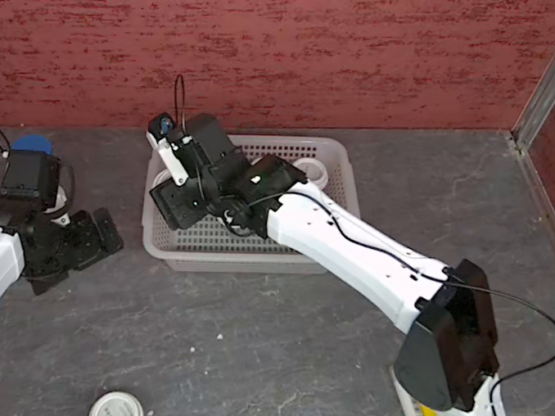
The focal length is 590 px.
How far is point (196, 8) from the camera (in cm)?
104.5
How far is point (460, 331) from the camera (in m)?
0.576
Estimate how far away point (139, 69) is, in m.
1.155
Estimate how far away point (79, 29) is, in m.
1.080
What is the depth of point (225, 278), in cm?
100.9
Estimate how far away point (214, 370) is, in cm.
91.2
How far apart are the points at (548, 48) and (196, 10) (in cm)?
66.6
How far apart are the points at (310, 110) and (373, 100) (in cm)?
12.8
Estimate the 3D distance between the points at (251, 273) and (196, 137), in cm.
42.3
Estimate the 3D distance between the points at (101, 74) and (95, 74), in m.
0.013
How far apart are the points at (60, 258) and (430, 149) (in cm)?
81.5
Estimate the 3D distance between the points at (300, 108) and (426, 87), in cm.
25.3
